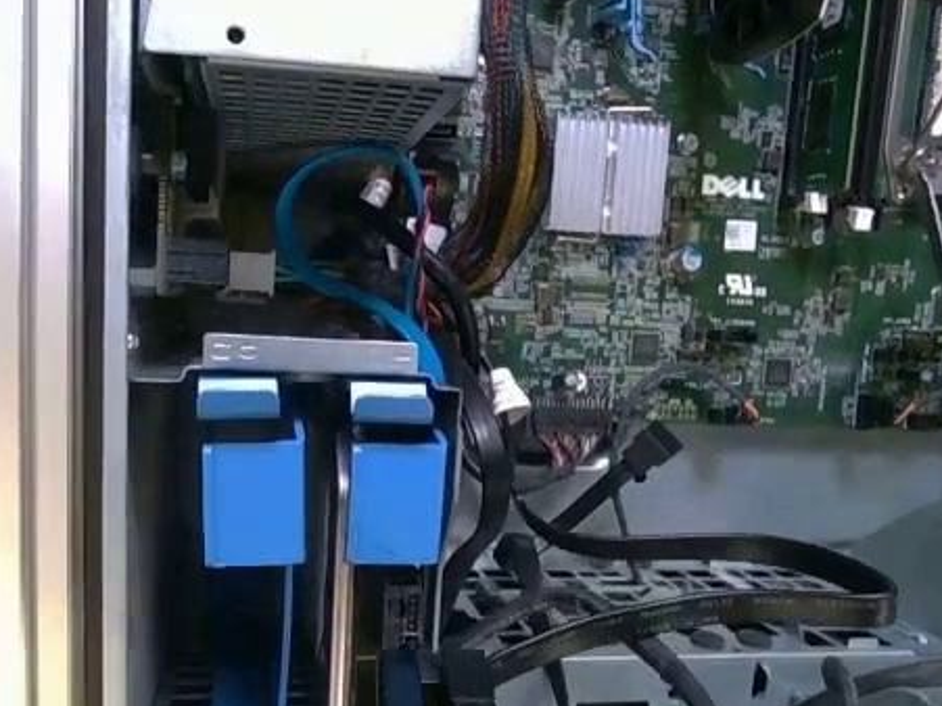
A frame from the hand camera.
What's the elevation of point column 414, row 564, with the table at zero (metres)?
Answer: It's 0.154 metres up.
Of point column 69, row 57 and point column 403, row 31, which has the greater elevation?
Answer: Point column 403, row 31 is higher.
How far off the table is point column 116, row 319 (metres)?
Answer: Its height is 0.167 metres.
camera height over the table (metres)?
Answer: The camera is at 0.322 metres.
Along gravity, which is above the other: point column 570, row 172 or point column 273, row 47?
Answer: Point column 273, row 47 is higher.
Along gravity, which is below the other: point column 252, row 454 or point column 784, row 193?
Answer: It's point column 784, row 193.
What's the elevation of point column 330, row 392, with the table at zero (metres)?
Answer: It's 0.144 metres up.
